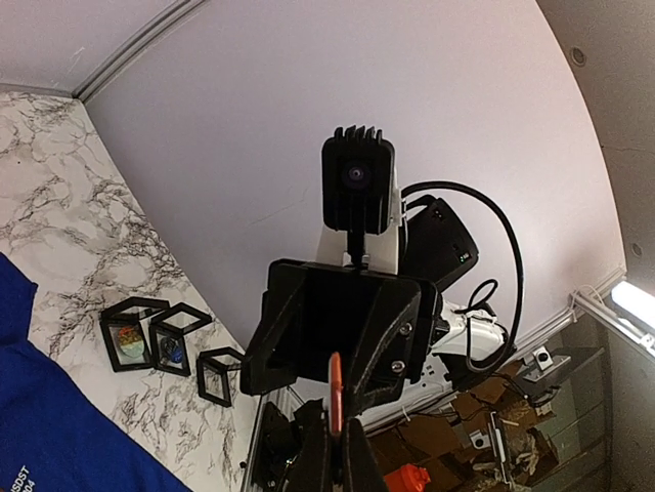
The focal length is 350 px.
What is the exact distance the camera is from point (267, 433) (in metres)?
0.556

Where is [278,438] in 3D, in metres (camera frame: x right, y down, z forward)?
(-0.096, 0.321, 0.537)

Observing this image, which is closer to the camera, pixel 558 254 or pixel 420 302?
pixel 420 302

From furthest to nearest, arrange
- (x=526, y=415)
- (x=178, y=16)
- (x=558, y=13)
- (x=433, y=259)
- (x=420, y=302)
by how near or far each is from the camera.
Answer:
(x=526, y=415), (x=558, y=13), (x=178, y=16), (x=433, y=259), (x=420, y=302)

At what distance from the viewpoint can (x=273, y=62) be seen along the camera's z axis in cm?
57.1

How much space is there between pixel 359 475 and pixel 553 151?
31.01 inches

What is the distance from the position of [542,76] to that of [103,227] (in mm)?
888

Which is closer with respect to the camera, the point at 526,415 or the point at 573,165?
the point at 573,165

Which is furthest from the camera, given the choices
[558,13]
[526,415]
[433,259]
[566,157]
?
[526,415]

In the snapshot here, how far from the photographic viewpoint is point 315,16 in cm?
54.7

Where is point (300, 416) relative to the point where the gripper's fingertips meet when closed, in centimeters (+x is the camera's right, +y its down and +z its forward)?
(-5.9, 22.4, 44.8)

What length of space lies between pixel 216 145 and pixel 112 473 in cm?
56.0

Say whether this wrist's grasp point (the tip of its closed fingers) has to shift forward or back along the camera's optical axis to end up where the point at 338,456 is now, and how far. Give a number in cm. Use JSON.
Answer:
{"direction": "back", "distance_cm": 1.8}

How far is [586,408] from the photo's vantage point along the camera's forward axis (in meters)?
2.889

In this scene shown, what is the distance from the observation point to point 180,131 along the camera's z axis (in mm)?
599

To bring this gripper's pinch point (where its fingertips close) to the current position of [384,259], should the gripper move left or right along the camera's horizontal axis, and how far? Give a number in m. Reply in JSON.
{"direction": "right", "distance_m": 0.028}

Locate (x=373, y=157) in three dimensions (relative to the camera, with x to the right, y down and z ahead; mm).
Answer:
(18, -45, 160)

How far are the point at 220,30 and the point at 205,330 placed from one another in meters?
0.571

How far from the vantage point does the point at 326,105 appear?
23.58 inches

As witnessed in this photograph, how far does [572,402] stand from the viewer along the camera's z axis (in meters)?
2.817

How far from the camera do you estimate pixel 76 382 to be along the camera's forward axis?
28.5 centimetres

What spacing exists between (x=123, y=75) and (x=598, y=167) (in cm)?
108.0

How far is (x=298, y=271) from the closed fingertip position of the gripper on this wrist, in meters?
0.105

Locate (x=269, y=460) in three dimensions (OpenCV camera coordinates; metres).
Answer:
(-0.110, 0.354, 0.511)

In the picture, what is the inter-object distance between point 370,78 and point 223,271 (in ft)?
1.565

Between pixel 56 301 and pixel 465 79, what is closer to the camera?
pixel 56 301

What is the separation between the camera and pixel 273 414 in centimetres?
62.2
